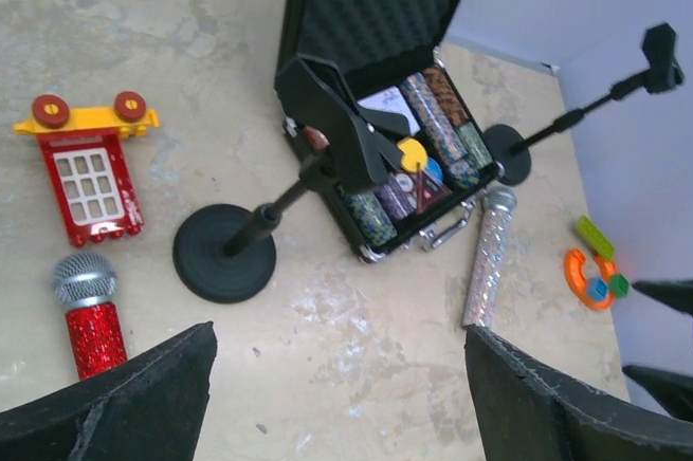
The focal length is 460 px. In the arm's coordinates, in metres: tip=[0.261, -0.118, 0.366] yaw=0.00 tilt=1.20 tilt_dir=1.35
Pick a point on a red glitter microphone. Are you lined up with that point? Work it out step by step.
Red glitter microphone: pixel (85, 280)
Spot straight below the gripper: (173, 374)
Offset right in the picture ≈ -0.086 m
Offset up in the picture ≈ 0.072 m
Picture right, in the arm's axes = (cos(yaw), sin(yaw)) = (cos(0.00), sin(0.00)) = (1.000, 0.000)
Picture up, in the arm's axes = (-sin(yaw), cos(yaw)) = (0.000, 1.000)
Move = offset right * picture right + offset up * picture up = -0.086 * (1.000, 0.000) + 0.072 * (0.000, 1.000) = (-0.086, 0.072) m
Goal = tip + move = (0.261, -0.118) + (-0.086, 0.072) = (0.175, -0.046) m
Length of the move = sqrt((-0.086)^2 + 0.072^2) = 0.112 m
Lined up (within 0.02 m)? 0.112 >= 0.02, so no
